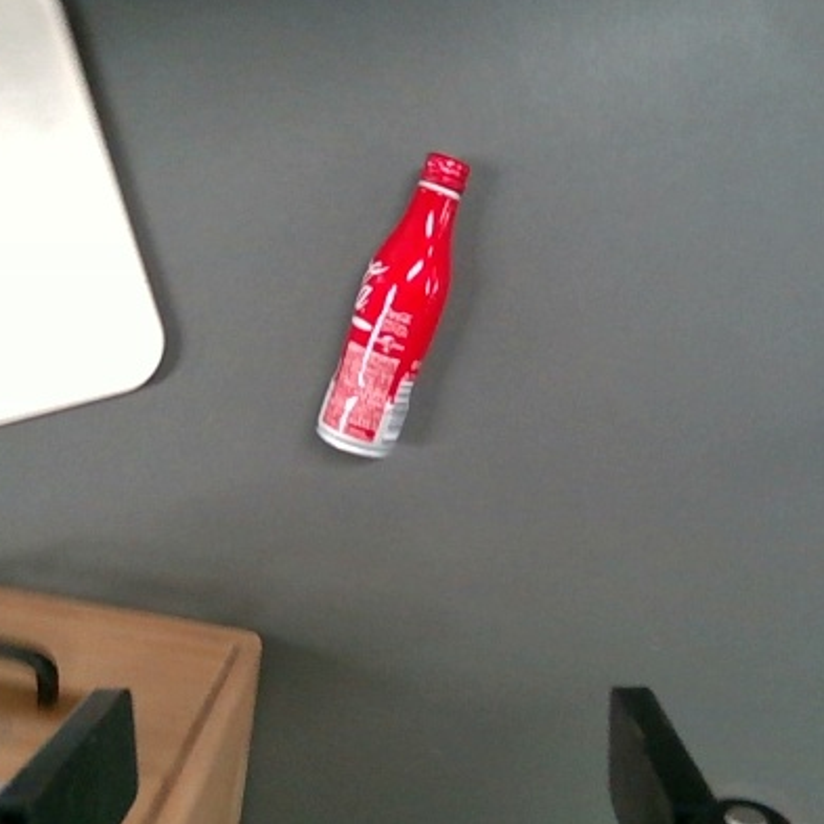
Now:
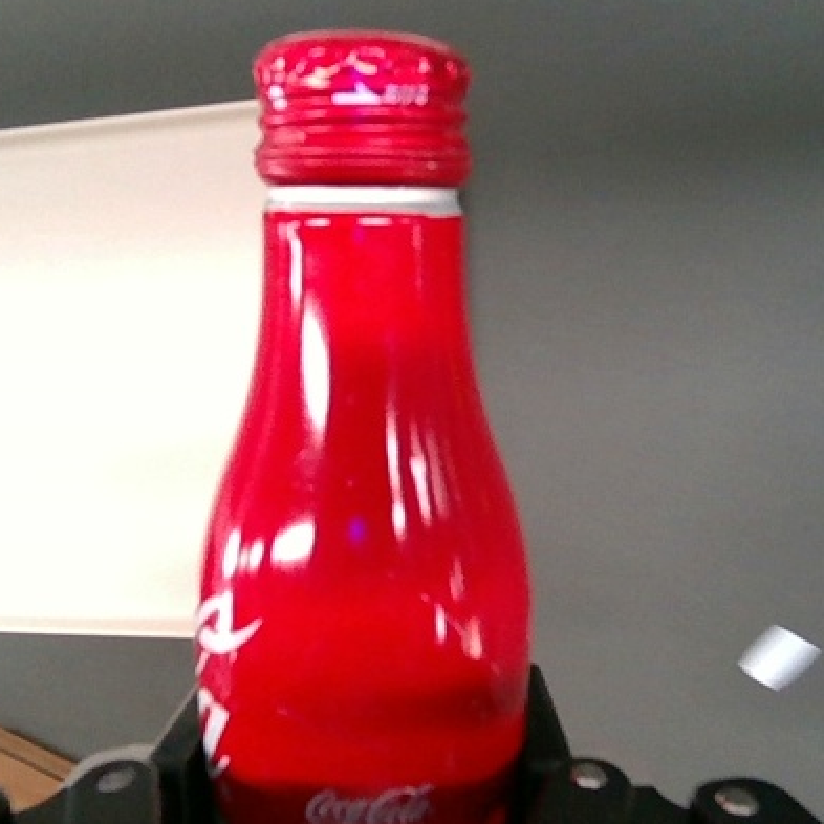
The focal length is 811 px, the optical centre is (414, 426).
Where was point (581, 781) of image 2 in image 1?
on the gripper
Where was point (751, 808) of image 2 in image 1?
on the gripper
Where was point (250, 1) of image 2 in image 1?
out of view
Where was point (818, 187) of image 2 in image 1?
out of view
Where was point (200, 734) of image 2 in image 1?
on the gripper
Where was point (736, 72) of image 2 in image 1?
out of view
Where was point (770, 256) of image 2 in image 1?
[306, 42]
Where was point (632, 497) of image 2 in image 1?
[259, 240]
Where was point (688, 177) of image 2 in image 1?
out of view
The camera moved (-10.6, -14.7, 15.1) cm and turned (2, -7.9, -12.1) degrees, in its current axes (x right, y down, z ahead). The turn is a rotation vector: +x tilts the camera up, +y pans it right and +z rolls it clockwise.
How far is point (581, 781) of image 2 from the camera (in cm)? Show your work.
In image 1: it moves with the camera, so can't triangulate
Estimated depth: about 10.4 cm
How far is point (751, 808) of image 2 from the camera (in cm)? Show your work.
In image 1: it moves with the camera, so can't triangulate
Estimated depth: about 9.7 cm
